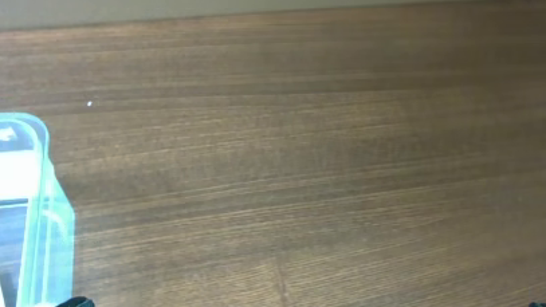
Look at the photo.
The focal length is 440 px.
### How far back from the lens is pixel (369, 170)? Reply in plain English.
401 millimeters.

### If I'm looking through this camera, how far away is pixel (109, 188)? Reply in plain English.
Roughly 368 millimeters.

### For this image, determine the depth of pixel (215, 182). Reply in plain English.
379 millimeters.

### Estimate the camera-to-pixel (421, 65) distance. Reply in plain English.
Maybe 488 millimeters.

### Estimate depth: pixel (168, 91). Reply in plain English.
Roughly 431 millimeters from the viewpoint.

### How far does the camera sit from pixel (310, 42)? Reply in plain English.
Approximately 490 millimeters.

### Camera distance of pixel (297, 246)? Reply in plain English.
That's 354 millimeters.

